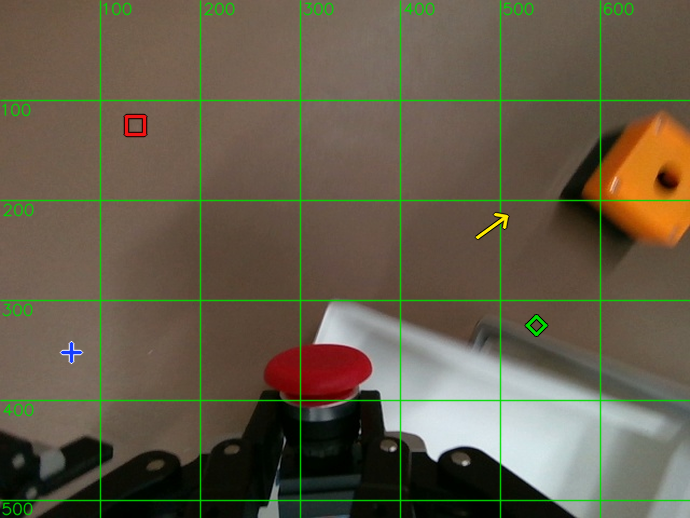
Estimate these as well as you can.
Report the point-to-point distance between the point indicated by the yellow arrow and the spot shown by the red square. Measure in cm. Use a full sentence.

The distance from the point indicated by the yellow arrow to the spot shown by the red square is 33.4 cm.

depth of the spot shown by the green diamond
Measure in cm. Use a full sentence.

The spot shown by the green diamond has a depth from the camera of 39.3 cm.

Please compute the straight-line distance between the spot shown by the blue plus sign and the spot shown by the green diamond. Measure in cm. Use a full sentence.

The distance from the spot shown by the blue plus sign to the spot shown by the green diamond is 41.9 cm.

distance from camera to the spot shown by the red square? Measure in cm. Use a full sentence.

The estimated depth of the spot shown by the red square from the camera is 34.8 cm.

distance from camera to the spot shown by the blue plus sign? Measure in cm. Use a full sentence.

The spot shown by the blue plus sign has a depth from the camera of 35.7 cm.

